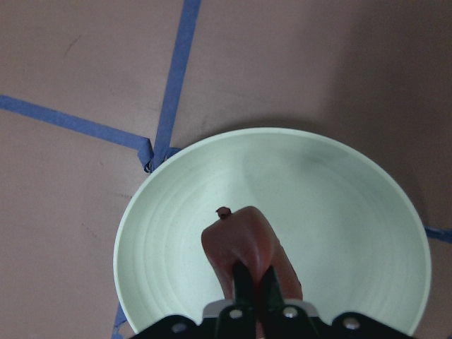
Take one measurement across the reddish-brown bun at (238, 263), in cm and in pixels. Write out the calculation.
True size ≈ 3.5 cm
Edge pixels: (215, 274), (280, 245)
Size in pixels = √((280 - 215)² + (274 - 245)²) = 71 px
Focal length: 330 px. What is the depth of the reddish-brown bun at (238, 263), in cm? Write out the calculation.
Depth = focal length · true size / size in pixels = 330 · 3.5 / 71 = 16.3 cm
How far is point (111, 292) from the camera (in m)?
0.253
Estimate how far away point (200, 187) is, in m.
0.216
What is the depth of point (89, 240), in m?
0.244
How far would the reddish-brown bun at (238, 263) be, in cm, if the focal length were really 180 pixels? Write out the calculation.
Depth = focal length · true size / size in pixels = 180 · 3.5 / 71 = 8.9 cm
